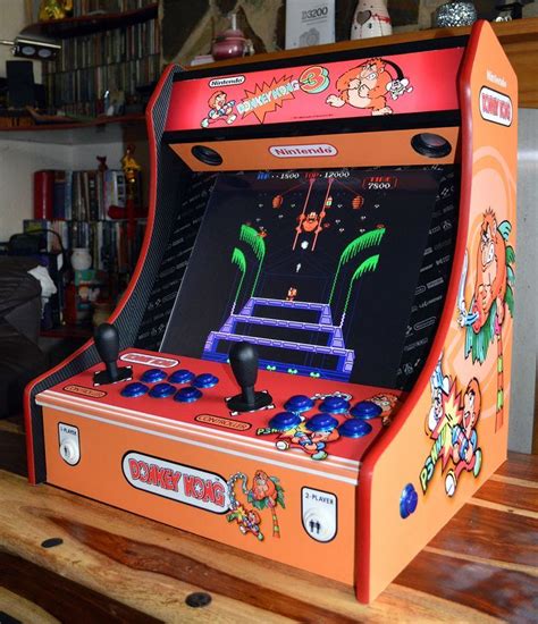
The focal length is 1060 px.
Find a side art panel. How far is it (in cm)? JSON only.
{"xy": [460, 353], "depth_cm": 139.0}
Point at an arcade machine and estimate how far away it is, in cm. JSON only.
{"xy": [308, 308], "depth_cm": 152.7}
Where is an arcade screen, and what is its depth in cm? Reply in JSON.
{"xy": [309, 270], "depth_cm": 155.1}
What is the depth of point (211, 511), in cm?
134.9
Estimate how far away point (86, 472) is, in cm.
146.7
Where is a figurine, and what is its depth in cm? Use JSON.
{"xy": [131, 170], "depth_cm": 321.8}
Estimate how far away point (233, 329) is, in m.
1.571
